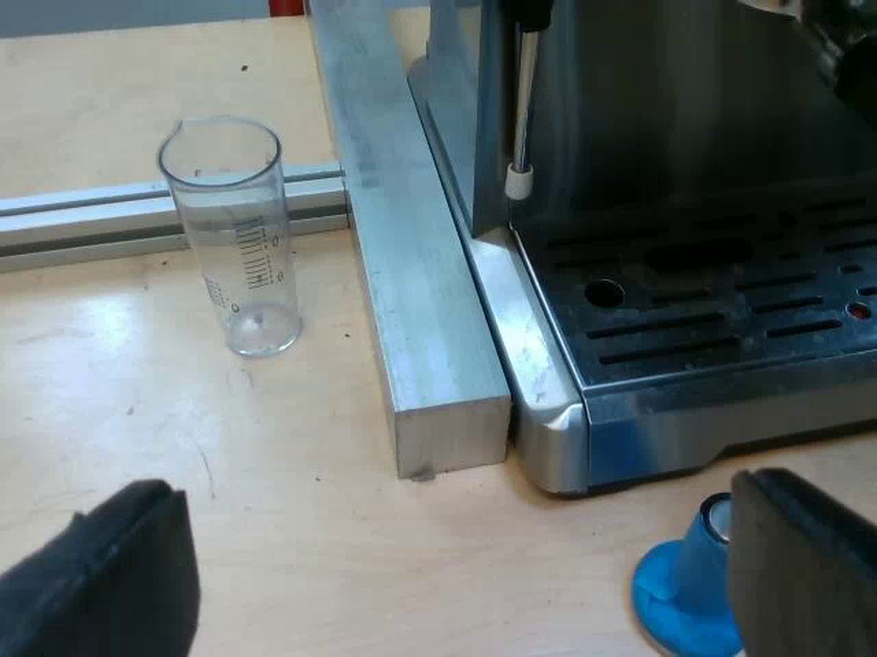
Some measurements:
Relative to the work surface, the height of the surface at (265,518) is 0.0 centimeters.
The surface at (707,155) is 8.4 centimeters above the work surface.
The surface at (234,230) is 8.7 centimeters above the work surface.
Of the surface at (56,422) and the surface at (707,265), the surface at (56,422) is lower.
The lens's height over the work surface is 32.8 centimeters.
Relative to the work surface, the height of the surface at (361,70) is 5.0 centimeters.
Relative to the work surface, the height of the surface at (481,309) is 5.0 centimeters.
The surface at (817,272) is 5.6 centimeters above the work surface.
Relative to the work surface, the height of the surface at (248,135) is 10.6 centimeters.
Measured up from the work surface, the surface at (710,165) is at 7.7 centimeters.
